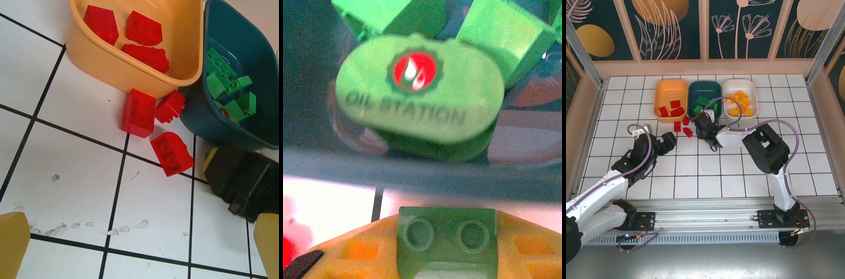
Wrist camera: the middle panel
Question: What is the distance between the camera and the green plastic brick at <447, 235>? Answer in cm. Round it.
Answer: 7

